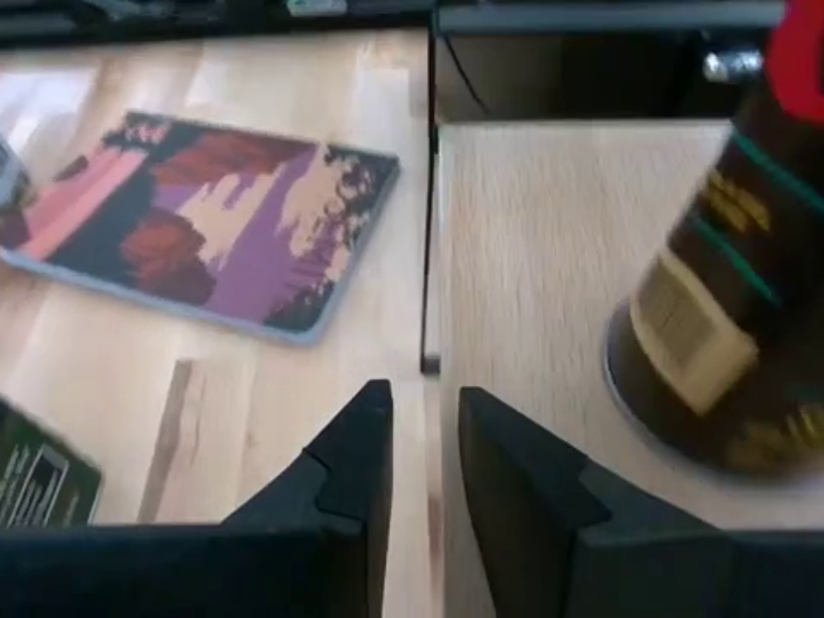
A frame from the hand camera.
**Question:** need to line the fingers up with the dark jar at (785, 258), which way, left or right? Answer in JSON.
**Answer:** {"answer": "right"}

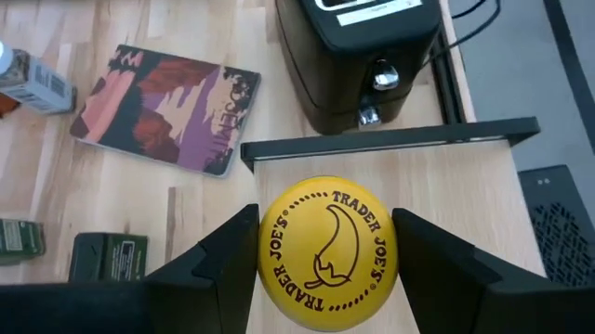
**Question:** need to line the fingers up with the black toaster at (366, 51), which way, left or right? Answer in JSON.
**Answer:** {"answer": "right"}

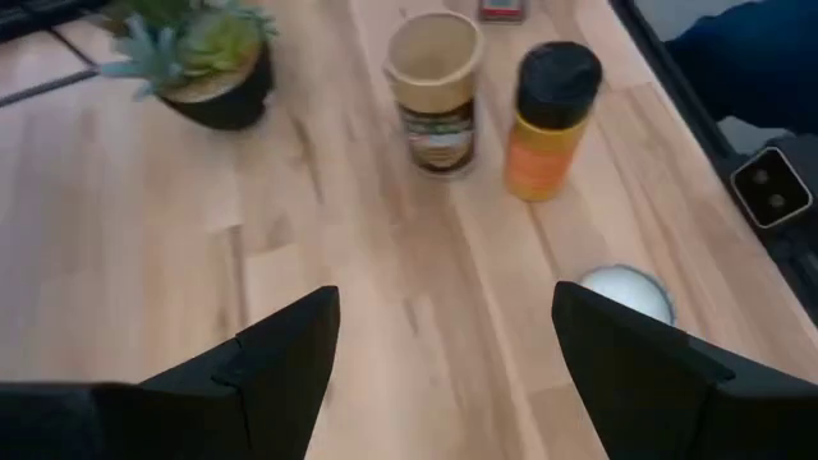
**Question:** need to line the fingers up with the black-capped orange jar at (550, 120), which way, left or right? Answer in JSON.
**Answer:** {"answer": "right"}

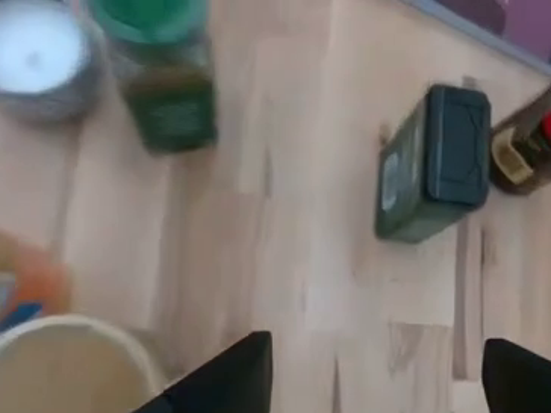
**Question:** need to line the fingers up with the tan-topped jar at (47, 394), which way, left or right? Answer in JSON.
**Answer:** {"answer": "left"}

